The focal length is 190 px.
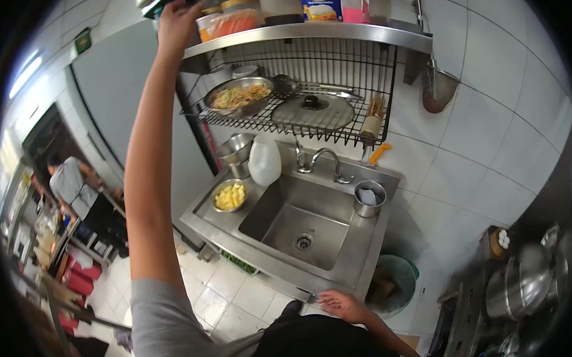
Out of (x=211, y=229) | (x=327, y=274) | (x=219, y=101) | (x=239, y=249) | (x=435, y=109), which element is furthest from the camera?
(x=211, y=229)

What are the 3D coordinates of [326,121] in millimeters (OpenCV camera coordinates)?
(122, -175, 568)

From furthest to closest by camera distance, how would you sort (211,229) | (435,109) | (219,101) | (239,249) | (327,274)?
(211,229) → (239,249) → (327,274) → (219,101) → (435,109)

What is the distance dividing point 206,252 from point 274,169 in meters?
0.980

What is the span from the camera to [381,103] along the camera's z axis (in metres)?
0.524

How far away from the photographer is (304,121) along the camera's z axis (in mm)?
584

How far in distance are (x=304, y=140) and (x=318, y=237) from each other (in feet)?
1.832

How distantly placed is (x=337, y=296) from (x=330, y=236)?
2.093ft

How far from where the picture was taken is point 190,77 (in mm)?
740

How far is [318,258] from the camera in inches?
40.59

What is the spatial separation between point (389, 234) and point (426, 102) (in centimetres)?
82.6

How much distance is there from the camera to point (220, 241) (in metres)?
0.807

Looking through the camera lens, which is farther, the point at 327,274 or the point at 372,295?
the point at 372,295

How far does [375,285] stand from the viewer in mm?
883

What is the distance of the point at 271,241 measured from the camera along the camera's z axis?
1.170 m

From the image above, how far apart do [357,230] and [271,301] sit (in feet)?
2.964

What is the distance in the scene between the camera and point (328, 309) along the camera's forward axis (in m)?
0.407

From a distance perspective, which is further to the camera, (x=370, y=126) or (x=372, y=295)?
(x=372, y=295)

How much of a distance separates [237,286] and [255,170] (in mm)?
971

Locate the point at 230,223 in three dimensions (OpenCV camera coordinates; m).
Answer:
(-0.274, 0.220, 0.897)

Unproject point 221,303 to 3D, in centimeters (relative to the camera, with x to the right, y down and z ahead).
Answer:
(-51.6, 98.1, 123.5)

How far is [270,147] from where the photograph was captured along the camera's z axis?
36.71 inches
